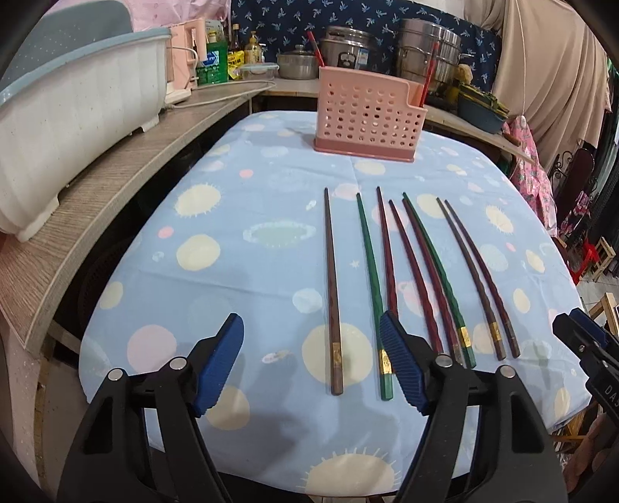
Between the pink utensil basket at [367, 116] and the polka-dot tablecloth at [240, 217], the one closer to the camera is the polka-dot tablecloth.
The Euclidean distance from the polka-dot tablecloth at [240, 217] to the spot at pixel [144, 138] measures 24 centimetres.
The nearer to the camera, of the spot at pixel [191, 256] and the spot at pixel [301, 428], is the spot at pixel [301, 428].
